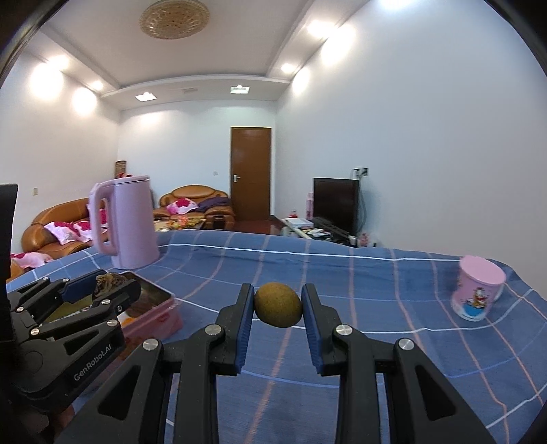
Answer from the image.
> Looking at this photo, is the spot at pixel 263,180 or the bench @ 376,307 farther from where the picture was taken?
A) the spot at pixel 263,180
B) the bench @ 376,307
A) the spot at pixel 263,180
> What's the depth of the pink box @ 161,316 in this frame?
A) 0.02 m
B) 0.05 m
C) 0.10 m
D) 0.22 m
D) 0.22 m
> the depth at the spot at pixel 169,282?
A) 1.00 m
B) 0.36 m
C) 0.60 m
B) 0.36 m
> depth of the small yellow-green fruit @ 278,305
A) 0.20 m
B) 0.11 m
B) 0.11 m
